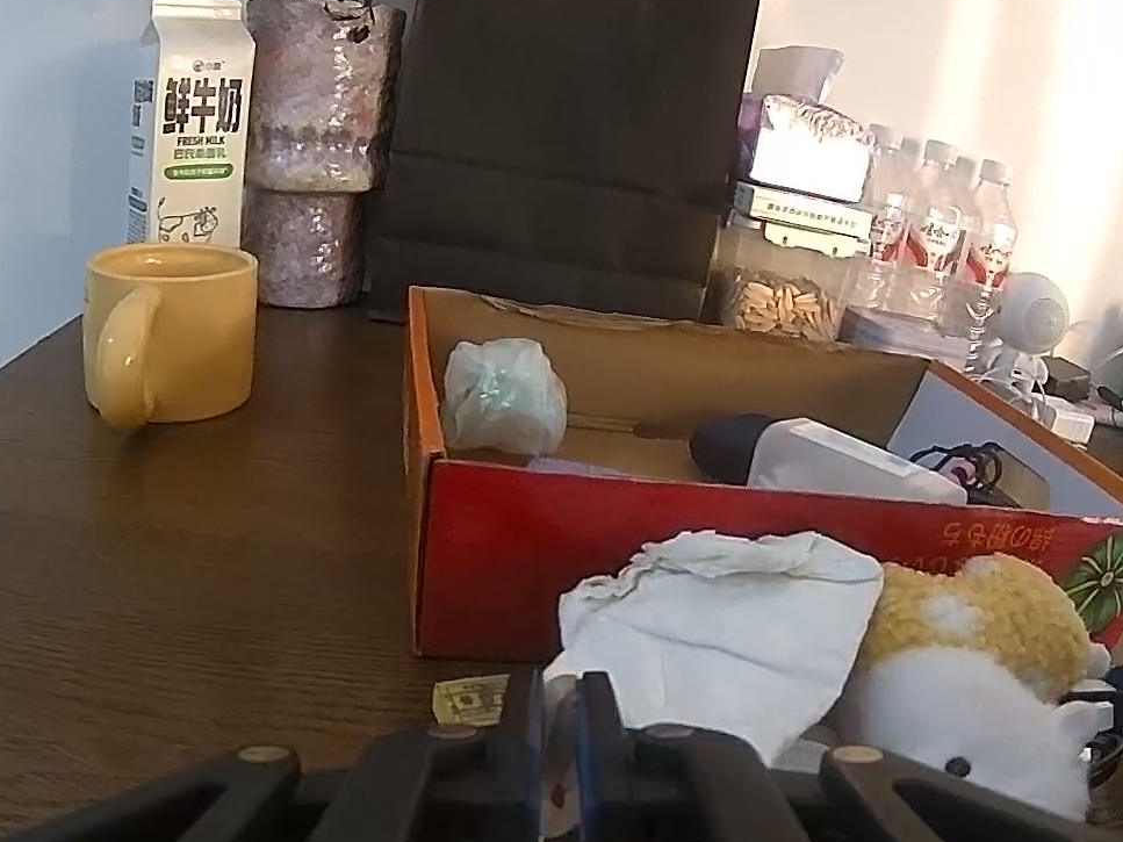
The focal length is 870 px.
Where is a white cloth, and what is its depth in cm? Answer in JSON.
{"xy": [725, 634], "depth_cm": 22.5}
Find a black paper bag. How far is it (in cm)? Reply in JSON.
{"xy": [576, 67], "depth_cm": 59.0}
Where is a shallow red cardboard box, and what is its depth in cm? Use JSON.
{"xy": [505, 539], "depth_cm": 26.2}
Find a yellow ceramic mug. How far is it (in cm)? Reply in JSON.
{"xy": [170, 314], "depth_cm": 38.7}
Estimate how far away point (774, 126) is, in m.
0.590
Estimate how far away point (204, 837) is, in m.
0.071
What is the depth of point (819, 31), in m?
0.688
